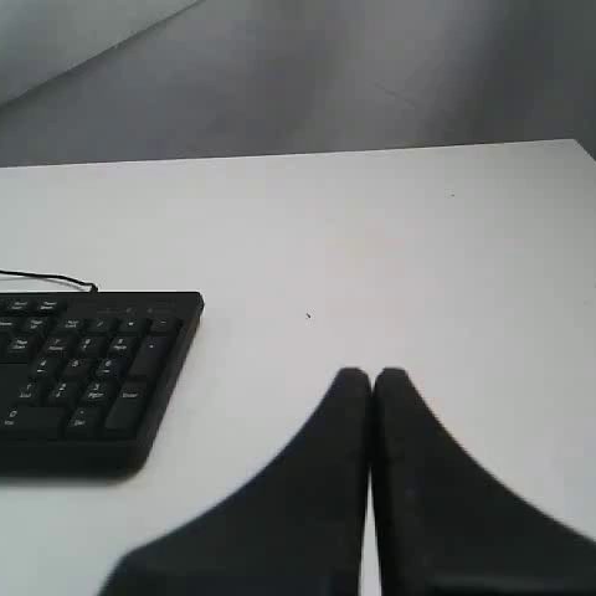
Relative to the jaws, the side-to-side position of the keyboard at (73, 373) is 152 millimetres left.
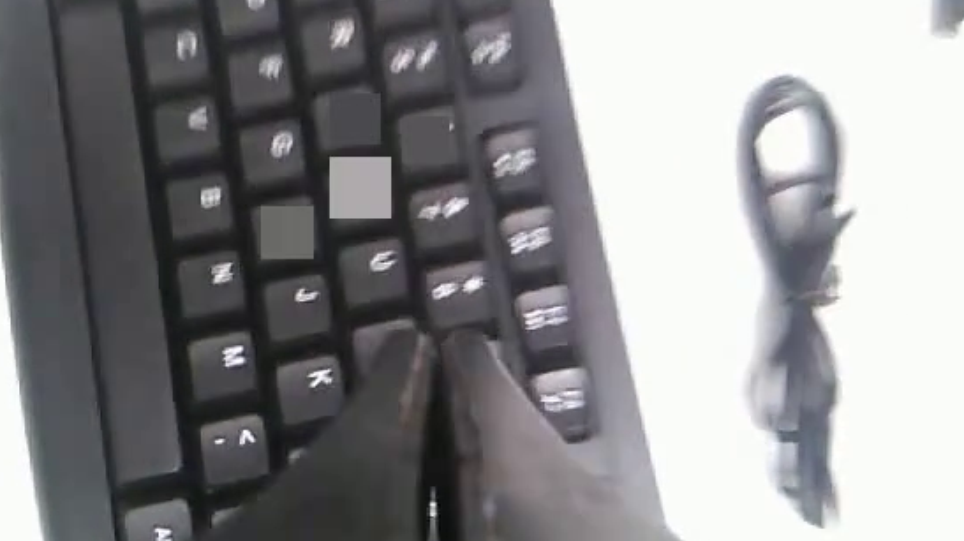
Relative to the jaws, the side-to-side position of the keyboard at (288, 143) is 34 millimetres left.
